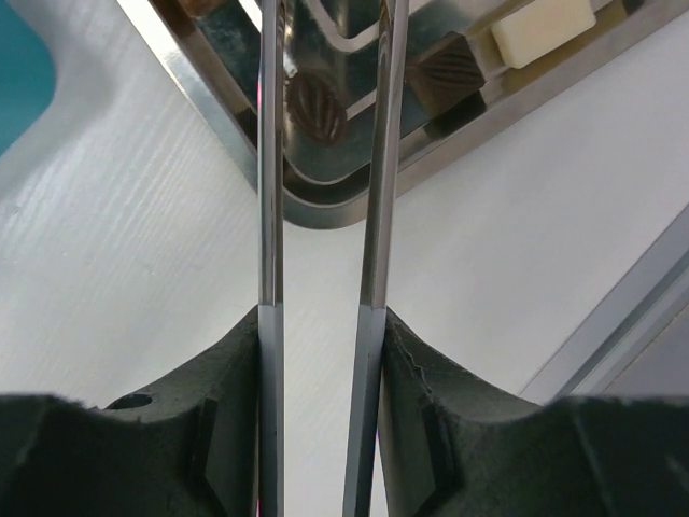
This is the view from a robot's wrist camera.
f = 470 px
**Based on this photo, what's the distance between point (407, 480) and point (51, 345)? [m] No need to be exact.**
0.22 metres.

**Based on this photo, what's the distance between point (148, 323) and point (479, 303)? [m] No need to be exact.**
0.17 metres.

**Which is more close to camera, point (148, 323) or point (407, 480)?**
Point (407, 480).

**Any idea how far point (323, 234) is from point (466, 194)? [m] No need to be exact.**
0.07 metres.

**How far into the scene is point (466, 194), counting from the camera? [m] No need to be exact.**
0.23 metres.

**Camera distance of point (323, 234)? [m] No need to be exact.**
0.23 metres.

